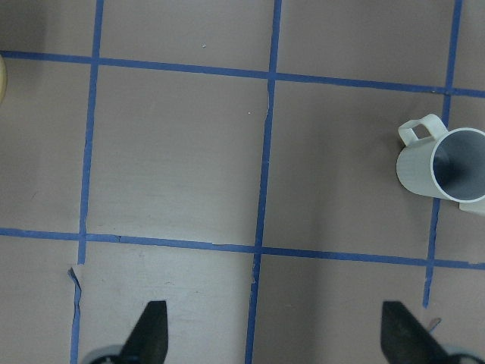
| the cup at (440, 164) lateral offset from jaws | 0.26 m right |
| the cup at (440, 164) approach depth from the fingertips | 0.33 m |
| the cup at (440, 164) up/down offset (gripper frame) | 0.05 m up |
